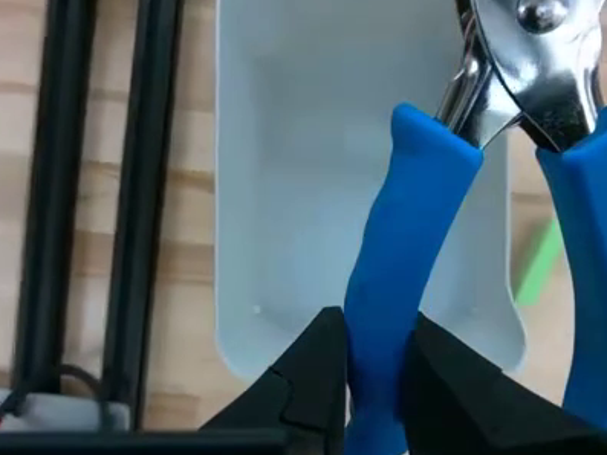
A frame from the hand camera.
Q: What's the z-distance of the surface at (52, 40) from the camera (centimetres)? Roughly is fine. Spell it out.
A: Thirty centimetres.
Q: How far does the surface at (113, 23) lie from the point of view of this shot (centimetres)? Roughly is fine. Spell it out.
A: Thirty-one centimetres.
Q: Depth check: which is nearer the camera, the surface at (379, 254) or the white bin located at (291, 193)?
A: The surface at (379, 254).
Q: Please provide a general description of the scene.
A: A black gripper is in the foreground, with a hand tool held up close to the camera above a pale, rounded rectangular container. The container rests on a light wooden surface, with two long black bars to its left. A green object is partly visible on the right side.
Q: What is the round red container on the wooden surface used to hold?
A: The container on the wooden surface is not round and red but pale and rectangular with rounded corners, and it has no clearly visible contents.
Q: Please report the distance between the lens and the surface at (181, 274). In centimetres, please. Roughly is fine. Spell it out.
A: Thirty centimetres.
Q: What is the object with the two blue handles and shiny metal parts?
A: It is a plier-like hand tool.
